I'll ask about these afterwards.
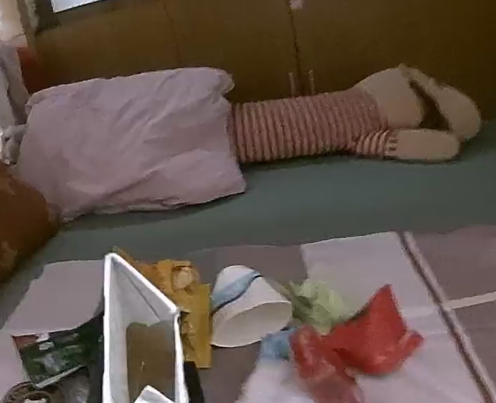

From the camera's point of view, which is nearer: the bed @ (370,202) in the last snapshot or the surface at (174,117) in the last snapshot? The bed @ (370,202) in the last snapshot is the nearer one.
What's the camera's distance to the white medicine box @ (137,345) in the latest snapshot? Approximately 4.5 inches.
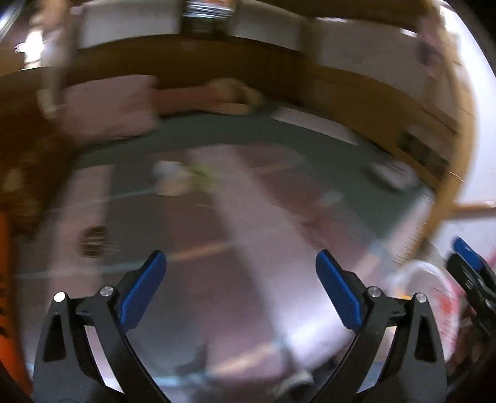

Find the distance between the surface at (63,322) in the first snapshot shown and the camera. 19.9 inches or so.
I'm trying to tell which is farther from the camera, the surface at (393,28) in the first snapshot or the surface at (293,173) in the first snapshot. The surface at (393,28) in the first snapshot is further.
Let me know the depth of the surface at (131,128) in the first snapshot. Maybe 36.9 inches.
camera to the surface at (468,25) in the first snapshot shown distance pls Roughly 51.1 inches.
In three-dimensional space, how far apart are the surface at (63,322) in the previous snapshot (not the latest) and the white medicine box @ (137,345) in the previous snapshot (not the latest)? approx 17.8 inches
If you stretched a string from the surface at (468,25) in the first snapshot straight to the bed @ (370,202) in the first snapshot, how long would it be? 38.6 inches
